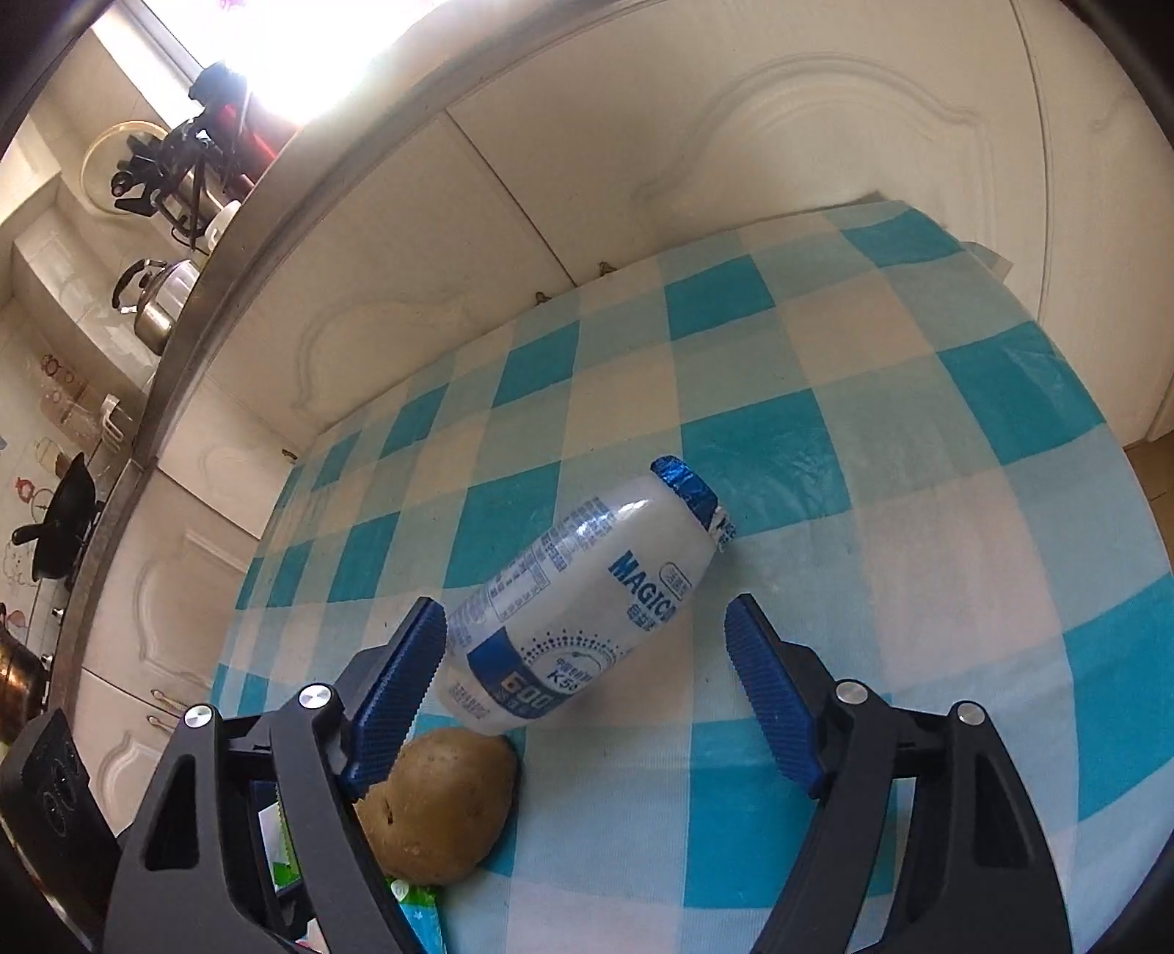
Say how far the white bottle located at column 585, row 594 is from the potato located at column 438, row 813. 3.4 in.
Tell me if the white bottle located at column 585, row 594 would slide into a 0.9 in opening without touching the sides. Write 1 for yes and 0 for no. 0
Estimate the camera's range to the potato located at column 438, row 813. 4.2 in.
